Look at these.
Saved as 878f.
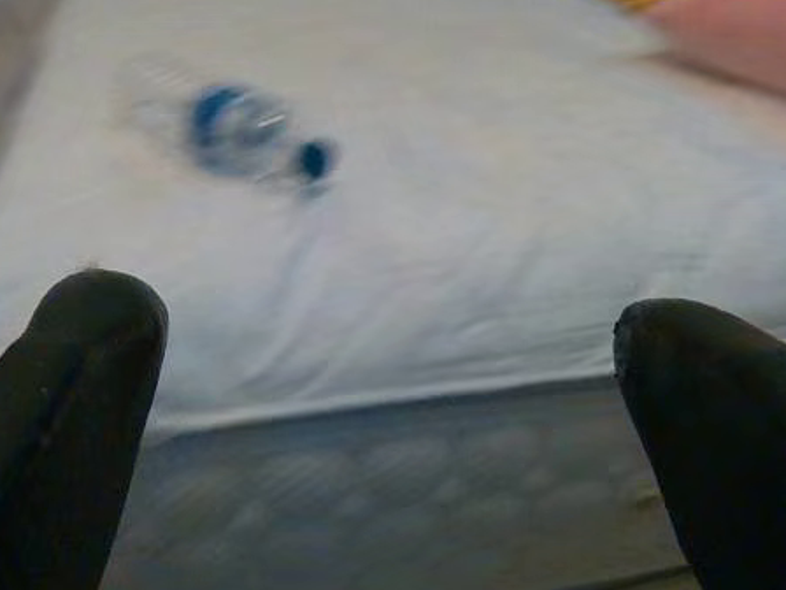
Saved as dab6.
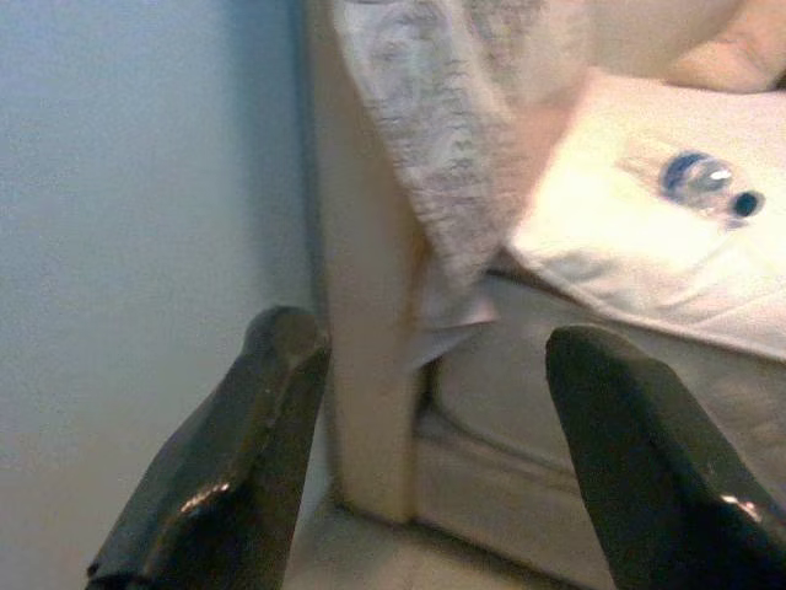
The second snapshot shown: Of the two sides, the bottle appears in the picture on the right.
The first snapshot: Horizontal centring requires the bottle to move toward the right.
